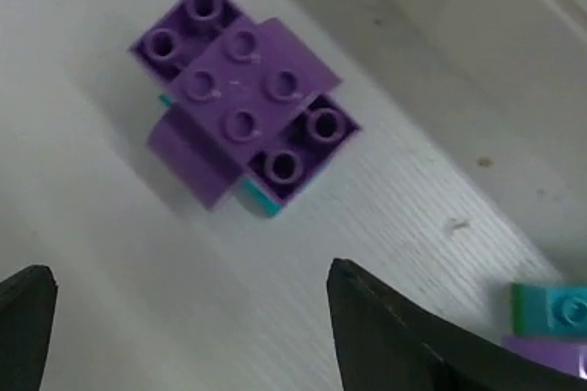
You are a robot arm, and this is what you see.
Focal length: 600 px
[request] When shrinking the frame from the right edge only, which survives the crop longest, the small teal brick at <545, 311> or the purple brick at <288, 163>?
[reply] the purple brick
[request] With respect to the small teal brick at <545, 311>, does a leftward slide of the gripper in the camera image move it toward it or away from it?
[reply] away from it
